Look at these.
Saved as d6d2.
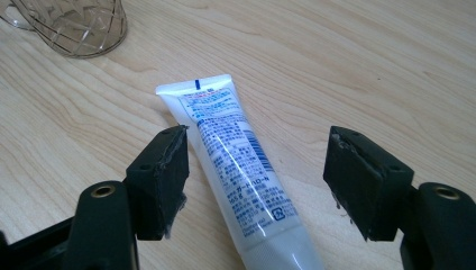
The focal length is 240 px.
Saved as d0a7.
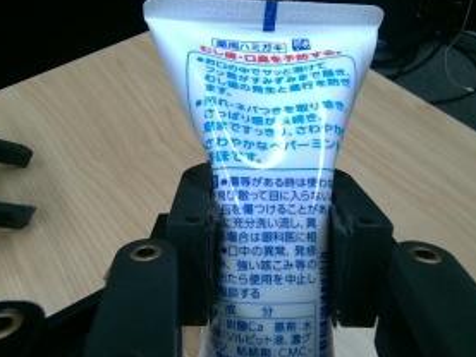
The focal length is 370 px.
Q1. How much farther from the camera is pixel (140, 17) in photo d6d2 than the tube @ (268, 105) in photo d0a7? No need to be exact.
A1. 15 centimetres.

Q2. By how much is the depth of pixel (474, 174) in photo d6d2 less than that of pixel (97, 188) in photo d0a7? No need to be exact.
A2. 16 centimetres.

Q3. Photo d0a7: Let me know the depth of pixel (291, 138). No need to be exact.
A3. Around 9 centimetres.

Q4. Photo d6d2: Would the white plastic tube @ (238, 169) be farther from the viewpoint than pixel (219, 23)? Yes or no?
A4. No.

